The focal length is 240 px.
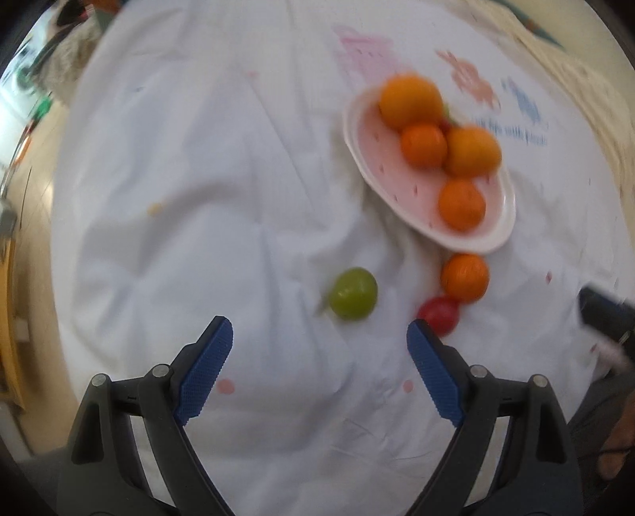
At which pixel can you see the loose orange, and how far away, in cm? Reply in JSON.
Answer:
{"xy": [464, 277], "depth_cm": 15.6}

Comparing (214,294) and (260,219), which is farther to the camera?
(260,219)

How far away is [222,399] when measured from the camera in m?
0.12

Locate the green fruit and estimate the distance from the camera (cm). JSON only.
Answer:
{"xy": [353, 293], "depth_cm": 14.5}

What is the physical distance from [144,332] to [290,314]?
0.10m

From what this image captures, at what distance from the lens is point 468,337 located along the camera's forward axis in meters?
0.17

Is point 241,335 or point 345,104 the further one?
point 345,104

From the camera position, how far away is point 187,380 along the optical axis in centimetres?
6.6

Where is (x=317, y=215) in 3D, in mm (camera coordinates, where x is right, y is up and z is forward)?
(-1, 28, 171)

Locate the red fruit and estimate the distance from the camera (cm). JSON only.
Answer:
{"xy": [439, 314], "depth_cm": 15.8}

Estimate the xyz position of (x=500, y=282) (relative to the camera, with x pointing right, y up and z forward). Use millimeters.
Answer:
(172, -26, 185)

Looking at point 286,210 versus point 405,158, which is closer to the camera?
point 286,210

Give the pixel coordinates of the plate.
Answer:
[361, 155]

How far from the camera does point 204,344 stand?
0.09 meters

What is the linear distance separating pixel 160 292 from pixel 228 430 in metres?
0.10

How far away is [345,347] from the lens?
0.15 metres

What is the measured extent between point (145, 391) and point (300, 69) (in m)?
0.29

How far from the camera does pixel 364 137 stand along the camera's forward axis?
199 millimetres

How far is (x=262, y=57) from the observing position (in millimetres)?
203

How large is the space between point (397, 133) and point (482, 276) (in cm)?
15.6

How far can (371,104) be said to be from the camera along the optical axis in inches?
7.93
